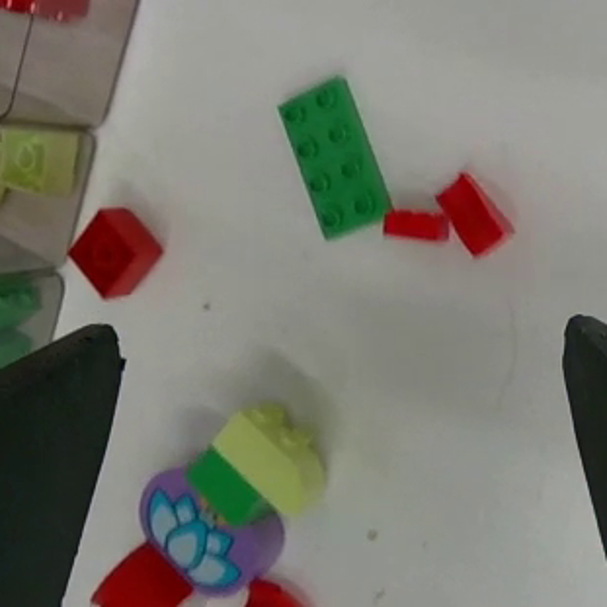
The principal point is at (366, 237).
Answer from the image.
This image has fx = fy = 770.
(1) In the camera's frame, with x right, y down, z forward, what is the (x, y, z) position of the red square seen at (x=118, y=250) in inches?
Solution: (-4.6, 0.2, 14.3)
